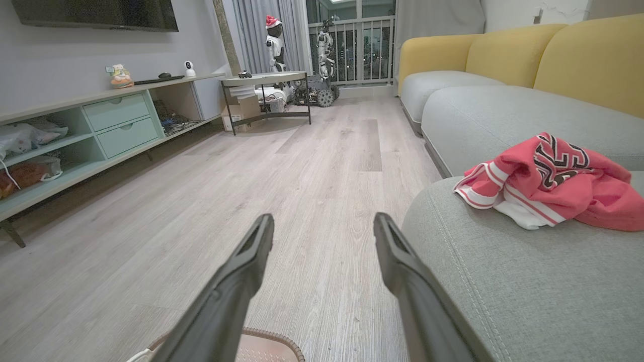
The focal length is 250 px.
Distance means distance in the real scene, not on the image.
Give an estimate of the distance between the spot at pixel 293,207 and the spot at pixel 318,21. Answer: 355 centimetres
The spot at pixel 222,180 is how far from the camera? Answer: 147 centimetres
Estimate the true distance between the spot at pixel 461,94 and the spot at pixel 222,180. Answer: 138 centimetres
Of the spot at pixel 318,21 and the spot at pixel 461,94, which lies nearer to the camera? Answer: the spot at pixel 461,94
Measure the straight-line distance from the spot at pixel 335,145 to the spot at pixel 122,193. Answer: 138 centimetres
